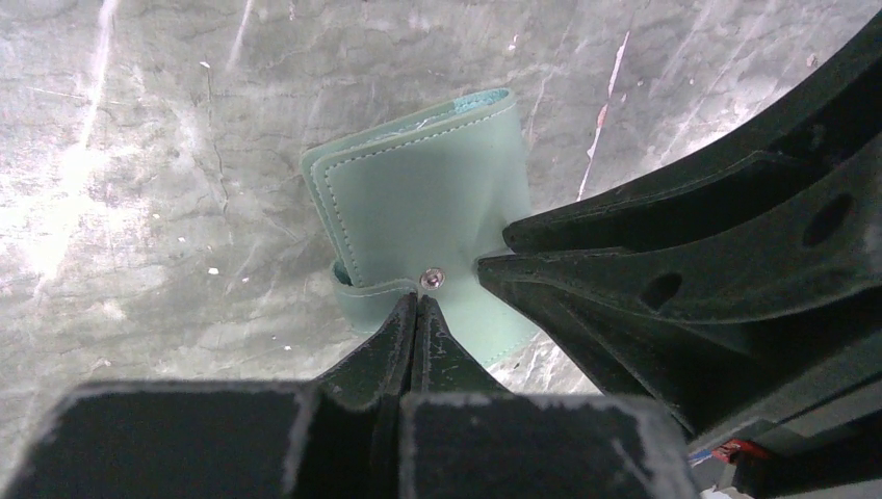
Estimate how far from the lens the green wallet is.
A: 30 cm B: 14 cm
B
